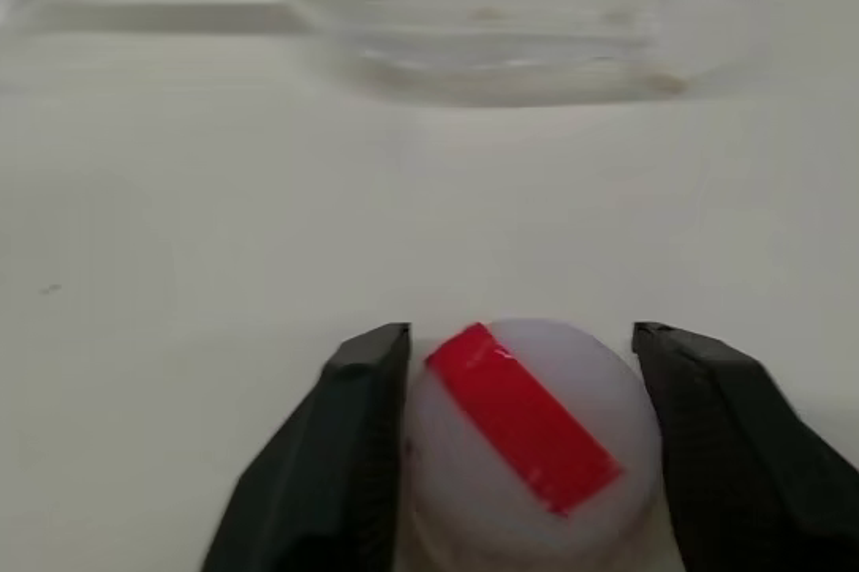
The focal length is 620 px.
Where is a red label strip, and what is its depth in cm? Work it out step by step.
Pixel: (556, 457)
Edges: (445, 343), (592, 494)
Size in pixels = √((592 - 445)² + (494 - 343)²) = 211 px
True size ≈ 2.8 cm
Depth = focal length · true size / size in pixels = 620 · 2.8 / 211 = 8.2 cm
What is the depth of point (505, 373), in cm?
8.4
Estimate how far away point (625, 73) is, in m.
0.17
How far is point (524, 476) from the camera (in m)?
0.08
